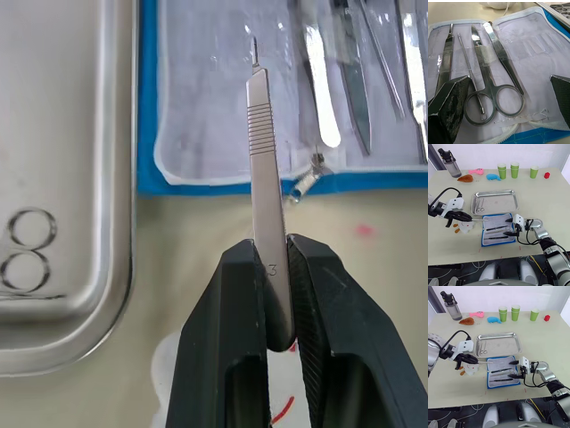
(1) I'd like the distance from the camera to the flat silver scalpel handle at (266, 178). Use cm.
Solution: The depth is 10.1 centimeters.
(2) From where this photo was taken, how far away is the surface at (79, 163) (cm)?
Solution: Roughly 18.8 centimeters.
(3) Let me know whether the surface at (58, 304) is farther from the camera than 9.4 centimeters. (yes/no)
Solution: yes
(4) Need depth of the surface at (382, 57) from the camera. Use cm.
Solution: Roughly 17.4 centimeters from the viewpoint.
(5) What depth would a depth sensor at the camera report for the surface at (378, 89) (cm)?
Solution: It's about 17.1 centimeters away.
